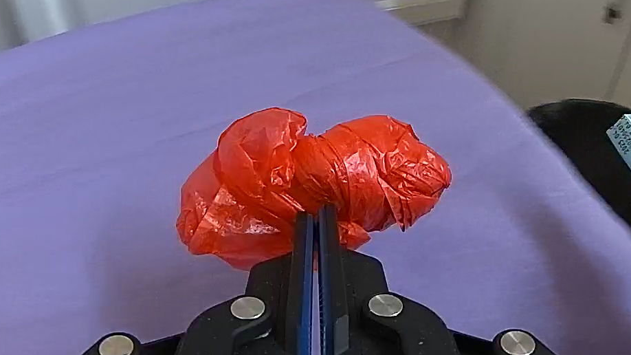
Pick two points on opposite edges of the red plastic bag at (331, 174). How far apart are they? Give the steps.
True size ≈ 8.5 cm
Edges: (181, 203), (438, 154)
Size in pixels = √((438 - 181)² + (203 - 154)²) = 262 px
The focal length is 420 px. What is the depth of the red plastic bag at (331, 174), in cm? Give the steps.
Depth = focal length × true size / size in pixels = 420 × 8.5 / 262 = 13.6 cm
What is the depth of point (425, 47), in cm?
32.8
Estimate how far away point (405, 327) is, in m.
0.070
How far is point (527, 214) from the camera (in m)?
0.197
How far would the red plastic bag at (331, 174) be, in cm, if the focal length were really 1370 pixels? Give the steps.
Depth = focal length × true size / size in pixels = 1370 × 8.5 / 262 = 44.4 cm
